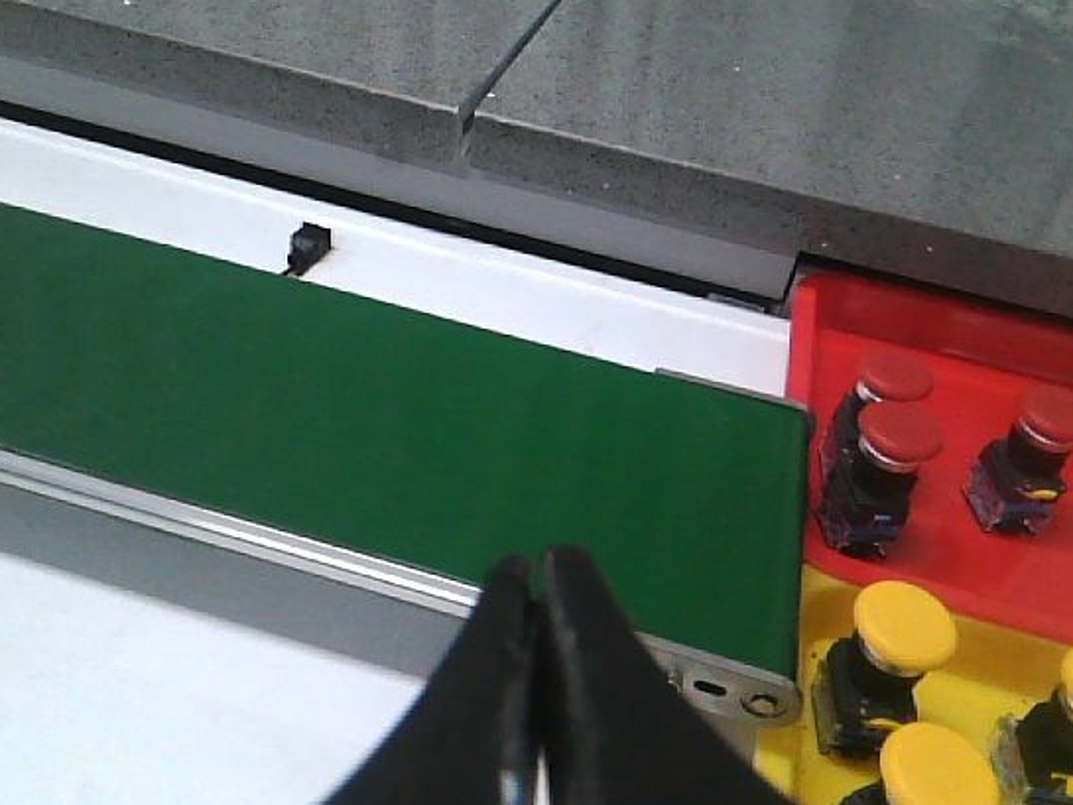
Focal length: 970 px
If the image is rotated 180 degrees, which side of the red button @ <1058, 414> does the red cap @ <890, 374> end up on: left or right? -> right
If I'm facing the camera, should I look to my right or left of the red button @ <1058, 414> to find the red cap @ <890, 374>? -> right
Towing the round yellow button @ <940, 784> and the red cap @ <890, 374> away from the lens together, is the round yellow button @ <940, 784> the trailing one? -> yes
